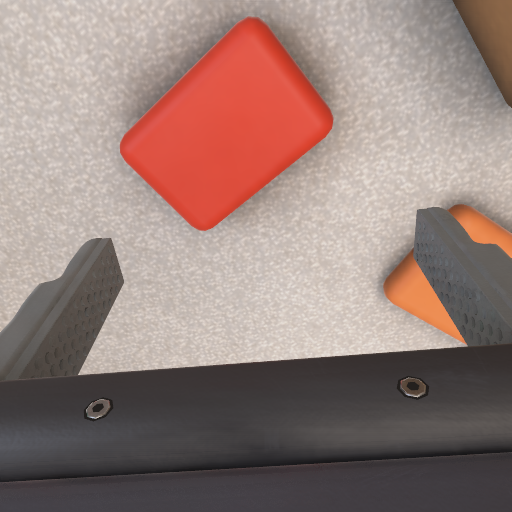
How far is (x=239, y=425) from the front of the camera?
0.066m

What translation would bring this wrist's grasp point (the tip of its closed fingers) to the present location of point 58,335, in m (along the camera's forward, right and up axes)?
(-0.045, -0.056, -0.025)

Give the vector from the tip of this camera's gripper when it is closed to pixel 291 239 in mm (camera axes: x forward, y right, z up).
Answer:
(127, 21, 8)

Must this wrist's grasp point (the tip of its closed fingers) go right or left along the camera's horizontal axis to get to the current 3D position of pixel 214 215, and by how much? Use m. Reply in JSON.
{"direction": "left", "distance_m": 0.026}

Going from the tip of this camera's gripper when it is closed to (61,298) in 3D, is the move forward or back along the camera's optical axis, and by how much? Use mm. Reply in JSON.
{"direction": "back", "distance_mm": 36}

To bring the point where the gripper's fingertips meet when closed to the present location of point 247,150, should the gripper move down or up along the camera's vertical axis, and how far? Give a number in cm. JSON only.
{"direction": "up", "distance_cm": 5.1}

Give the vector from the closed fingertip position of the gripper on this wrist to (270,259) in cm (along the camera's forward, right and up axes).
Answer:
(13.5, 0.7, -0.6)

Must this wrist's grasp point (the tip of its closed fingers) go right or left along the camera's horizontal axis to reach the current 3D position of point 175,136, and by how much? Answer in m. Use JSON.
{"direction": "left", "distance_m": 0.043}

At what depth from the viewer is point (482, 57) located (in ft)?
0.772

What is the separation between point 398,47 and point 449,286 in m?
0.160

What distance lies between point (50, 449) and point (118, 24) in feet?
0.741

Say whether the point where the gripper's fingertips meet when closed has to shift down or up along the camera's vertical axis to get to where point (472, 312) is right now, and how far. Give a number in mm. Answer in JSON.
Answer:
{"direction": "down", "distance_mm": 18}

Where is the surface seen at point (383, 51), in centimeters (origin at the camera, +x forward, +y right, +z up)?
(23.5, 6.8, 10.9)

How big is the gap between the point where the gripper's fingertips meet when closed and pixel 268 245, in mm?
130

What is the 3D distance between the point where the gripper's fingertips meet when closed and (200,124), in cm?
8.9

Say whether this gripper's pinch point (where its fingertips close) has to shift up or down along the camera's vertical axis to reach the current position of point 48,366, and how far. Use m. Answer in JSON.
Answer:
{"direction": "down", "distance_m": 0.032}

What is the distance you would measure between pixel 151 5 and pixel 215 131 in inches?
2.91

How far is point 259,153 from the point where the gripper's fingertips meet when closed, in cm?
8.0

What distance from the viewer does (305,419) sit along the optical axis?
66 mm

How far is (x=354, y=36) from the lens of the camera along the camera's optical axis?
0.760ft
